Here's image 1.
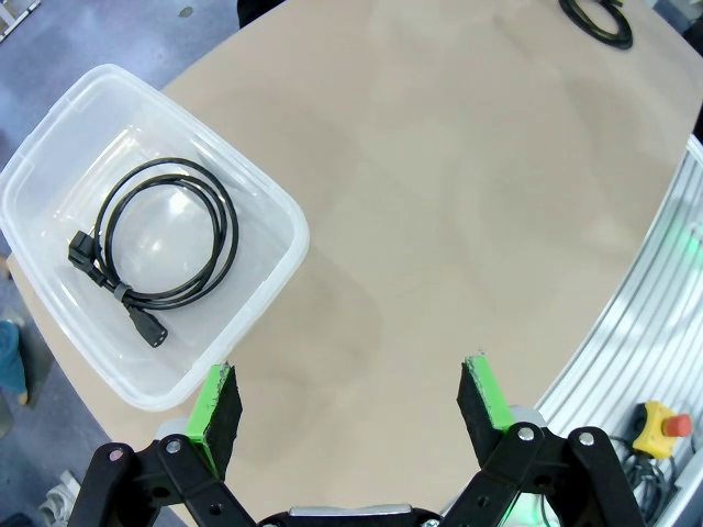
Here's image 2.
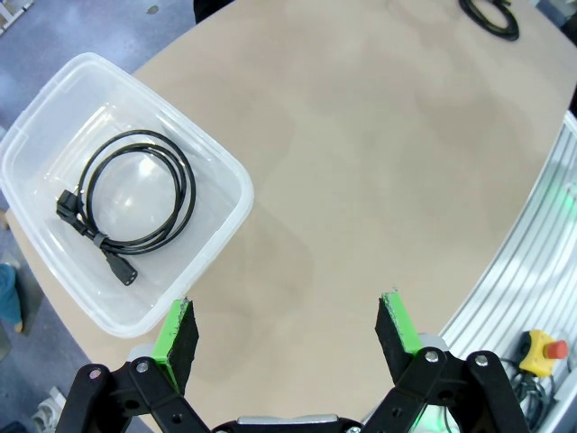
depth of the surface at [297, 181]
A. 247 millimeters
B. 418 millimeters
B. 418 millimeters

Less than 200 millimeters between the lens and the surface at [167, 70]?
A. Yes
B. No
B. No

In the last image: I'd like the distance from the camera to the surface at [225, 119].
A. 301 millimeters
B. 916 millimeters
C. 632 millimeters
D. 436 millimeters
D. 436 millimeters

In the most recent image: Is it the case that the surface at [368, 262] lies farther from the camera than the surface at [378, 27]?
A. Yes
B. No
B. No

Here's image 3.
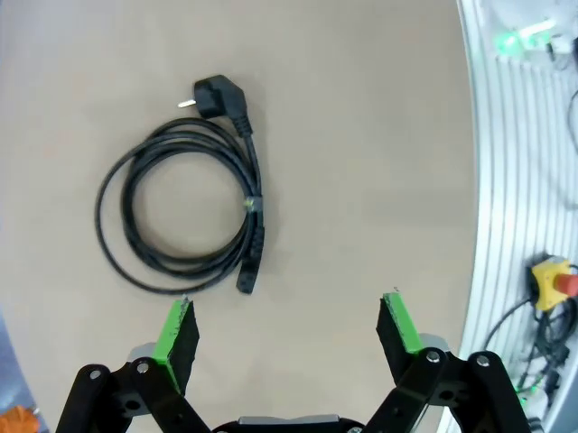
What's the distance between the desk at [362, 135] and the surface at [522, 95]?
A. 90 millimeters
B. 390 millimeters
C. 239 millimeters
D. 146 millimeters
B. 390 millimeters

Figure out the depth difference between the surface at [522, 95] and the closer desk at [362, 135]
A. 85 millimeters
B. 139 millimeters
B. 139 millimeters

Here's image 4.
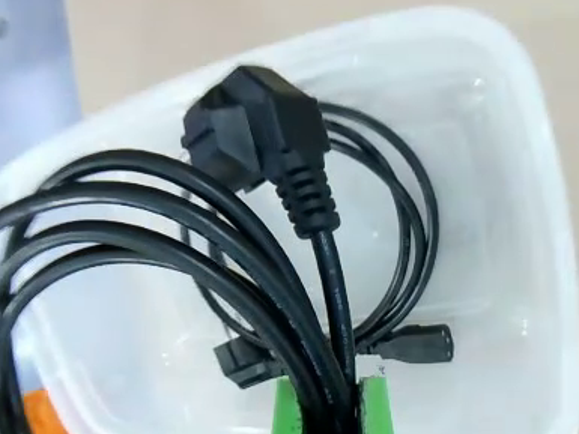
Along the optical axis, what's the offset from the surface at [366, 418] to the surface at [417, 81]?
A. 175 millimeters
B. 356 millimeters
A. 175 millimeters

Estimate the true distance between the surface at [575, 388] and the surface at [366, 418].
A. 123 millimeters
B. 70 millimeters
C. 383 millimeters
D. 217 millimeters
A. 123 millimeters

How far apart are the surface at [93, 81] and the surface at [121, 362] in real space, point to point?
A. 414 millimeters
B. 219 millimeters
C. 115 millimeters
B. 219 millimeters

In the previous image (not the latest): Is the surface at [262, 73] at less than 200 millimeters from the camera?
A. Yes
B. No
B. No

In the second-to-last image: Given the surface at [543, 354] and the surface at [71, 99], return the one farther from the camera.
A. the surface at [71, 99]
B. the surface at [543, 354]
B. the surface at [543, 354]

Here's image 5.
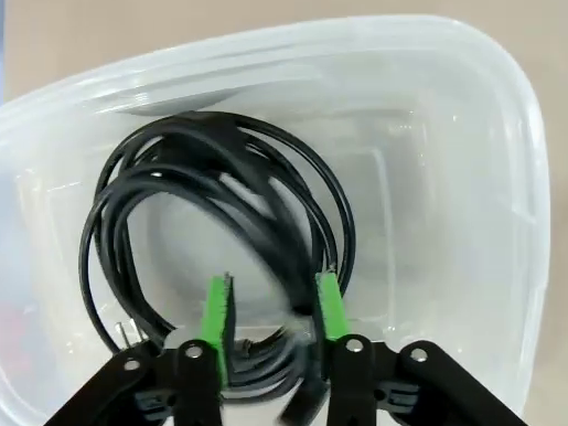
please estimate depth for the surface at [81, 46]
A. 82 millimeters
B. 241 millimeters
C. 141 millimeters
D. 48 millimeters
B. 241 millimeters

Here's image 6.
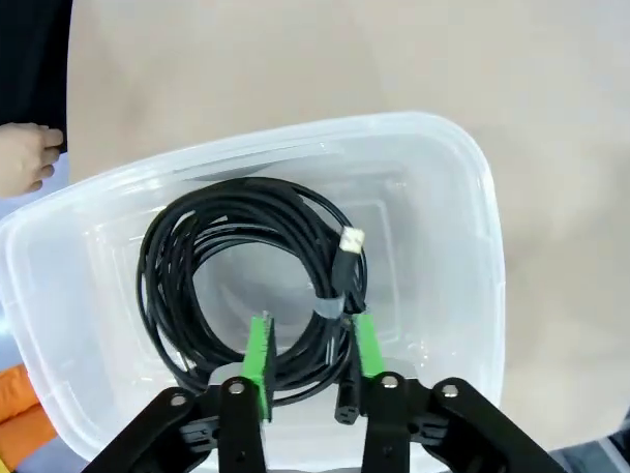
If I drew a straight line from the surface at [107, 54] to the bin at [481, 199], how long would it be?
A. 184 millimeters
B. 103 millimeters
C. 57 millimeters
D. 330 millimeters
D. 330 millimeters

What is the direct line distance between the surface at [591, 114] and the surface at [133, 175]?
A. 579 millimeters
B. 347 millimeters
B. 347 millimeters

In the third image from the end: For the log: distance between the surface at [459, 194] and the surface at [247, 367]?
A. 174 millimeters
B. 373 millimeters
A. 174 millimeters

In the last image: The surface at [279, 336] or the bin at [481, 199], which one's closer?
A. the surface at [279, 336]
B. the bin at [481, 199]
B. the bin at [481, 199]

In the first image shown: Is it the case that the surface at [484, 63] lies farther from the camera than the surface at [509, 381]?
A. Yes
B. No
A. Yes

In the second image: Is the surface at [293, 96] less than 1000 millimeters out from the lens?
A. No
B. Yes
B. Yes

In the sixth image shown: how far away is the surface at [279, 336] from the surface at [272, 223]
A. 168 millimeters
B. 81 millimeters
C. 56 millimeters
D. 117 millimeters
D. 117 millimeters

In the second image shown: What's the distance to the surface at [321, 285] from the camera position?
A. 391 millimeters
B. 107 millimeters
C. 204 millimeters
A. 391 millimeters

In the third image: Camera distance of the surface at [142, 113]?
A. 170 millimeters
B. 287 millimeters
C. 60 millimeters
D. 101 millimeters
B. 287 millimeters

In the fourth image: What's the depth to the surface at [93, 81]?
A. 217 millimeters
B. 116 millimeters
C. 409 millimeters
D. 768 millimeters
C. 409 millimeters

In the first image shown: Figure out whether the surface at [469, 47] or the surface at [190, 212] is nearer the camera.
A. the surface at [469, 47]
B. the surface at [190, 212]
B. the surface at [190, 212]

